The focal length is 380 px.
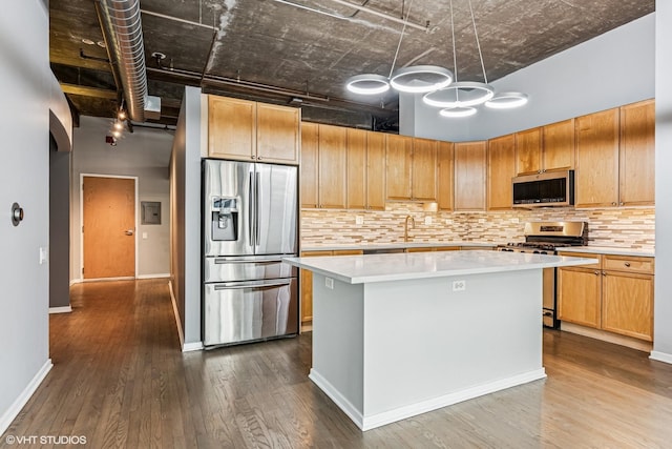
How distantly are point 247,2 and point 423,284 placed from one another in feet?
10.5

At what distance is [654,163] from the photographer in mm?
3697

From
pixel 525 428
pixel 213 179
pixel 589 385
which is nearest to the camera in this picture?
pixel 525 428

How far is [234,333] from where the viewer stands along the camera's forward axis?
3.88 m

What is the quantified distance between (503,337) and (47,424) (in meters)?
3.12

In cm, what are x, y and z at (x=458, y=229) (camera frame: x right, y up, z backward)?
(202, -9, -630)

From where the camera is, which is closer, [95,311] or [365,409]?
[365,409]

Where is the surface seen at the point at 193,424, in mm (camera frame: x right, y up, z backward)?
(-880, -1234, -2359)

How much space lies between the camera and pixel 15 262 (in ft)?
8.22

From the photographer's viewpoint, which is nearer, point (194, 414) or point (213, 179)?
point (194, 414)

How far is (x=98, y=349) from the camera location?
12.2ft

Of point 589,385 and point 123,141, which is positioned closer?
point 589,385

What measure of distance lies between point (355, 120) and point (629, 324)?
5.46 m

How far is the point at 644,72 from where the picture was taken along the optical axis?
4.14 metres

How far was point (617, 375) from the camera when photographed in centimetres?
309

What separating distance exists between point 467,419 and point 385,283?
1.00 meters

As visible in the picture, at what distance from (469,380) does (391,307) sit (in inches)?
35.3

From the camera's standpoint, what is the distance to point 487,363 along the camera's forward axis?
2822 millimetres

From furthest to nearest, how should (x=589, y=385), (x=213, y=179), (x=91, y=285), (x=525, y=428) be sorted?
(x=91, y=285)
(x=213, y=179)
(x=589, y=385)
(x=525, y=428)

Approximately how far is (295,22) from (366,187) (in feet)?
7.14

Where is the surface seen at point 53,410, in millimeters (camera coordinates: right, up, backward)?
(-1867, -1226, -2516)

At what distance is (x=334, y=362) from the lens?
8.87 ft

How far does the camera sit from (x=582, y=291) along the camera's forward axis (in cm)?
416
